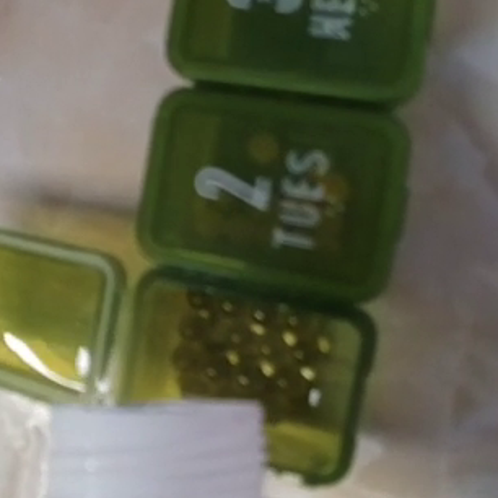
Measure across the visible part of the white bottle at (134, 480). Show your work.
Real size ≈ 2.3 cm
Edge pixels: (48, 480), (262, 480)
Apparent size = 262 − 48 = 214 px
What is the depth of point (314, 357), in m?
0.125
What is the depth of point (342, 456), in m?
0.121
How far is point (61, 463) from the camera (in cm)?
8.4
